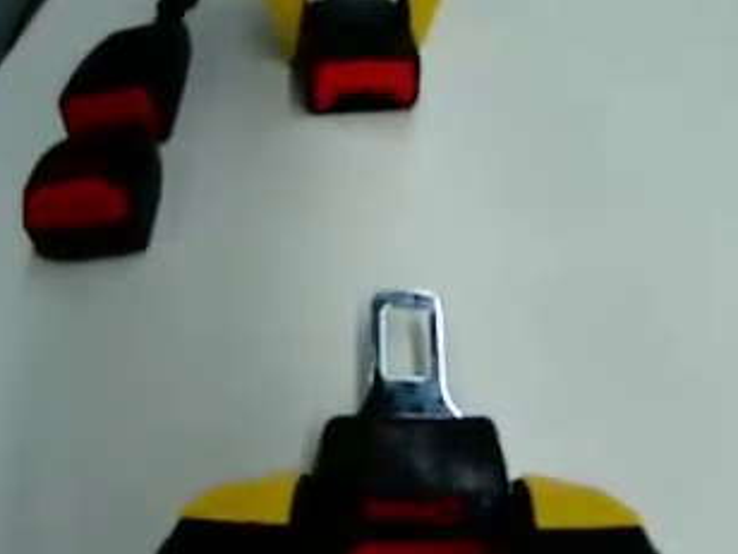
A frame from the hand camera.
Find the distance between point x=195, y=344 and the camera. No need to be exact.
16 centimeters or so.

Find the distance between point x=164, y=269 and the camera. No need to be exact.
17 centimeters or so.

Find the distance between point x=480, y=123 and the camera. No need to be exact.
22 centimeters or so.

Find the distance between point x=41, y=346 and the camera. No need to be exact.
15 centimeters or so.

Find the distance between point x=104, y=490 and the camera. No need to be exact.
13 centimeters or so.

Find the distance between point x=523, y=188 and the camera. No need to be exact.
20 centimeters or so.

